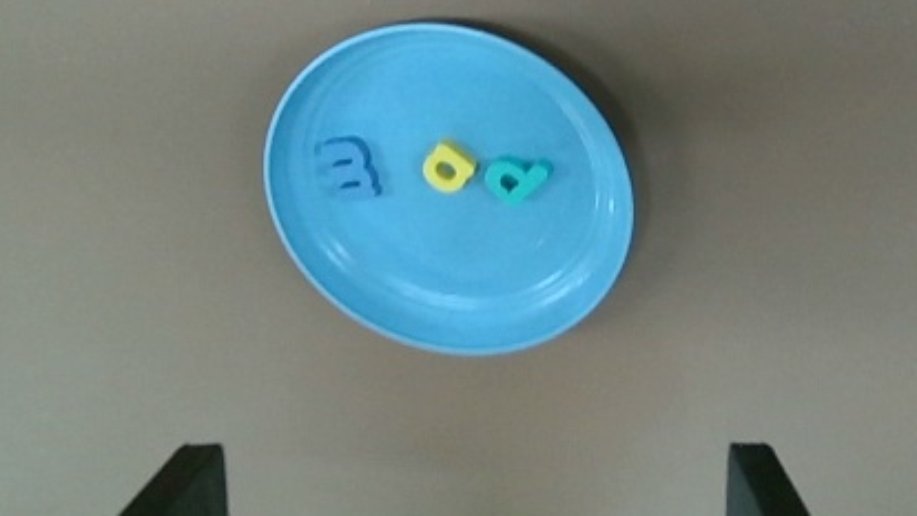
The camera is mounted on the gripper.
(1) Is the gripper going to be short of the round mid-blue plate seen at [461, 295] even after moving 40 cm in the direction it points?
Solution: no
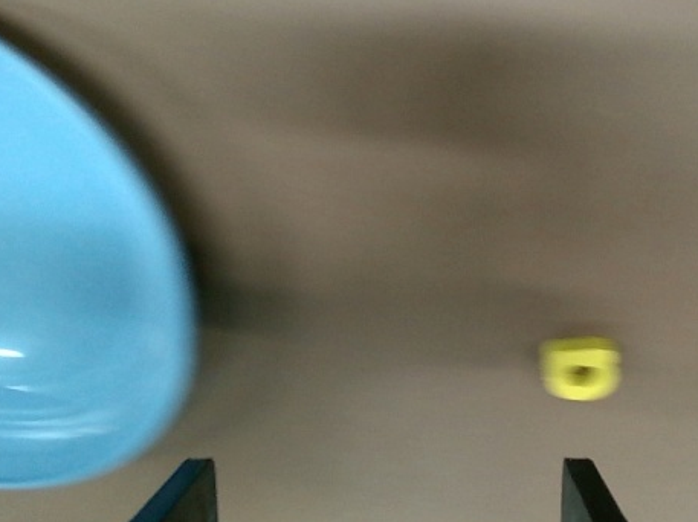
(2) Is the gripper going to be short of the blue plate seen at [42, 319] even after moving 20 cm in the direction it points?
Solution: no
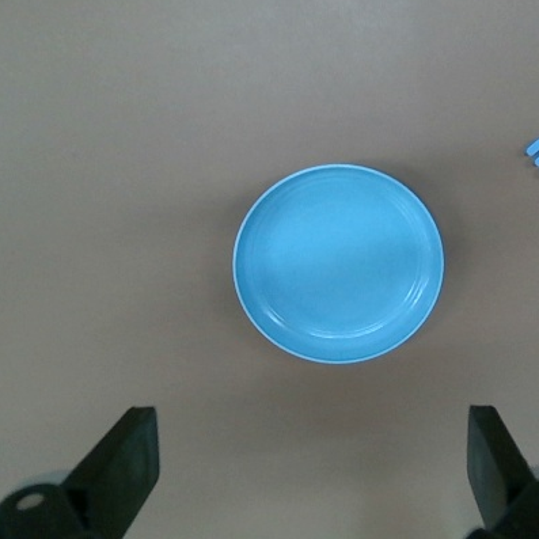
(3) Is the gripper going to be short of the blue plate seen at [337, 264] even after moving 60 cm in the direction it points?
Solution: no
